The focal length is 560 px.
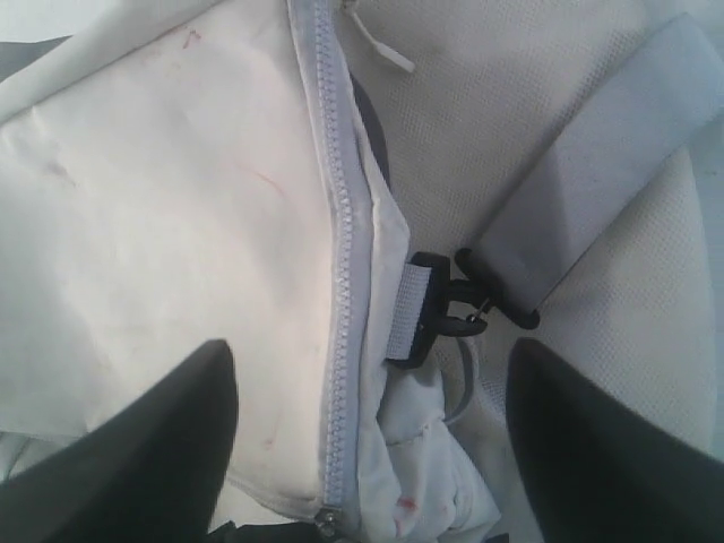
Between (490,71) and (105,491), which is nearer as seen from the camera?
(105,491)

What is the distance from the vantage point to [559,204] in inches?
9.45

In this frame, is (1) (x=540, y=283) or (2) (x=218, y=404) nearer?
(2) (x=218, y=404)

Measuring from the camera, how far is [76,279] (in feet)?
0.995

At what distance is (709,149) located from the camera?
9.31 inches

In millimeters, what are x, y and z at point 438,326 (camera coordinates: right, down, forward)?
(31, 33, 226)

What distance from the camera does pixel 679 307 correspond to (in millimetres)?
241

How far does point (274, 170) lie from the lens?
0.221 m

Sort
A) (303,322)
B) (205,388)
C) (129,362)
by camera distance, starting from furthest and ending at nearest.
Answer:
(129,362) → (303,322) → (205,388)

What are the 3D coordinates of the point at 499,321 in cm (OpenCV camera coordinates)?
(6.6, 3.7, 26.7)

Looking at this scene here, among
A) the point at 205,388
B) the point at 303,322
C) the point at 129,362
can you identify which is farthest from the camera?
the point at 129,362

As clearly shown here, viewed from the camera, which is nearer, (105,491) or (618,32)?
(105,491)

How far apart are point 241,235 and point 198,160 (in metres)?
0.039

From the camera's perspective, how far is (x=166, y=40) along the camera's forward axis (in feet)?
0.803

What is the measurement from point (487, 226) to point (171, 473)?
0.203 m

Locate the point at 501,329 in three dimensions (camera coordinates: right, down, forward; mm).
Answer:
(67, 41, 266)

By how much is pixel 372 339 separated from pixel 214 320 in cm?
9.0

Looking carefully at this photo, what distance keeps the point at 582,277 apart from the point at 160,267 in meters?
0.198

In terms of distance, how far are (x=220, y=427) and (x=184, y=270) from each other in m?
0.163

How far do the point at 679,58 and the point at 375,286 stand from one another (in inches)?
6.38

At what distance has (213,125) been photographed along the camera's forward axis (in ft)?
0.771

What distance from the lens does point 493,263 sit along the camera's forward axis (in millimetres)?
254

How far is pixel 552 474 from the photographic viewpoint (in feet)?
0.306
